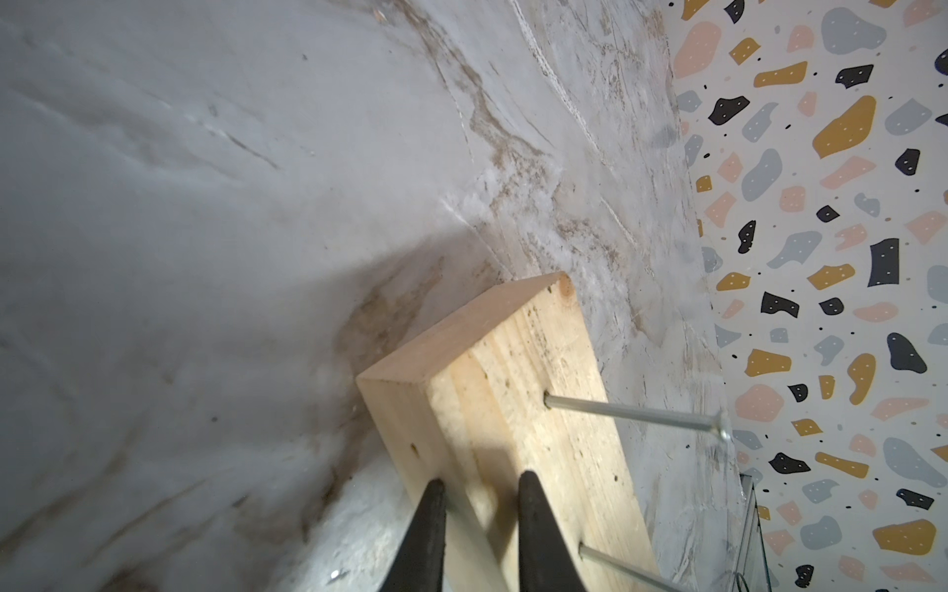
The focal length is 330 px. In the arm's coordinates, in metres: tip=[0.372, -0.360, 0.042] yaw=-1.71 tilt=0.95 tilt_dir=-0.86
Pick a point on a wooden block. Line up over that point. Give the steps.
Wooden block: pixel (465, 422)
Going straight down, the gripper lands at: (468, 496)
Error right in the image ≈ -0.012 m
Error up in the image ≈ 0.022 m
Image right, in the arm's axes = (cos(yaw), sin(yaw)) = (cos(-1.71), sin(-1.71)) = (-0.139, -0.990)
Image up, in the arm's axes = (-sin(yaw), cos(yaw)) = (0.990, -0.139)
Move = error right × image right + error up × image up = -0.012 × (-0.139, -0.990) + 0.022 × (0.990, -0.139) = (0.023, 0.009) m
Goal = tip + move = (0.372, -0.360) + (0.023, 0.009) = (0.395, -0.351) m
Distance to move = √(0.023² + 0.009²) = 0.025 m
Lined up already (within 0.02 m)? 0.025 ≥ 0.02, so no
